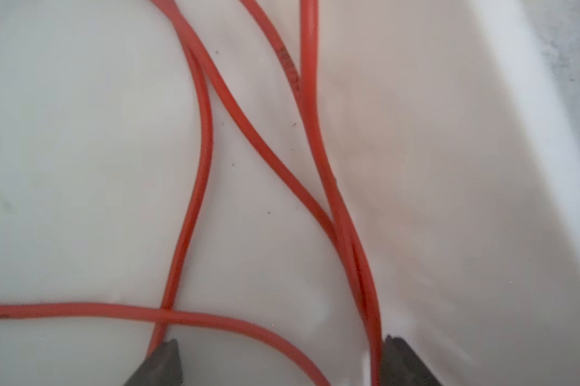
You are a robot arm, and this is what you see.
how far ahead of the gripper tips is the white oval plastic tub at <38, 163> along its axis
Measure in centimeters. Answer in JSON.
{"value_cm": 2.6}
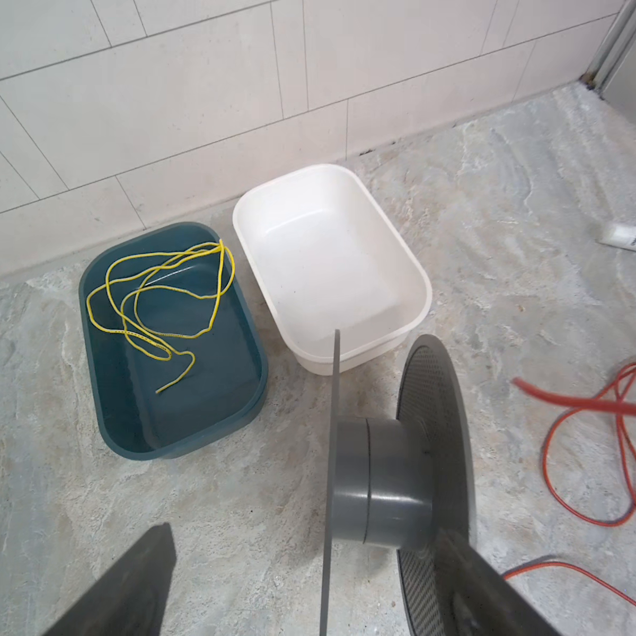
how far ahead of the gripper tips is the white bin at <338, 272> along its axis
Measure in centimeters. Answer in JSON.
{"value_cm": 37.9}
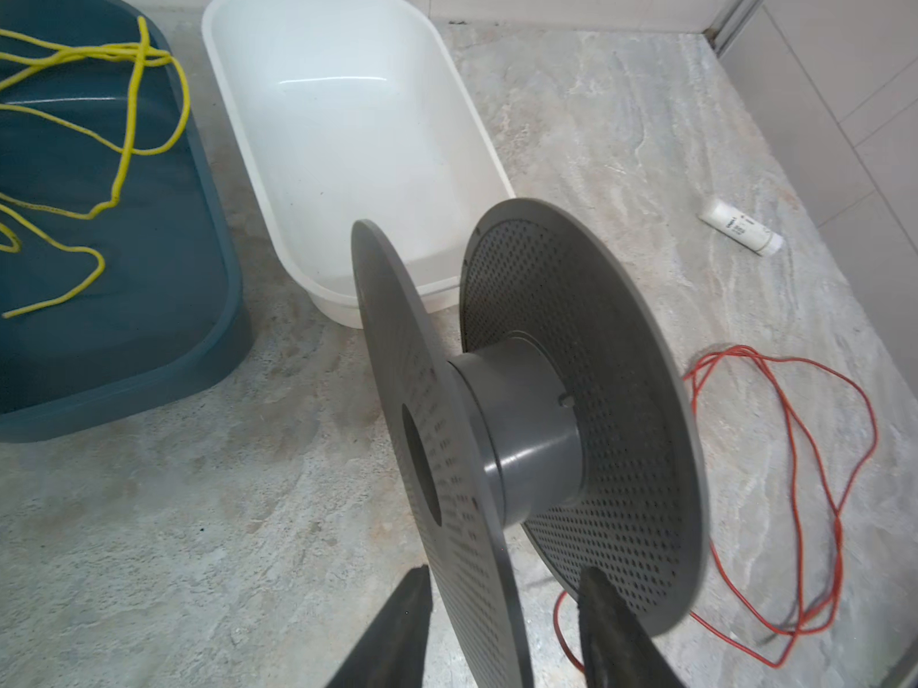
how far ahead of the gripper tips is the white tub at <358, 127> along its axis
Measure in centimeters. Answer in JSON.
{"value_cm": 32.5}
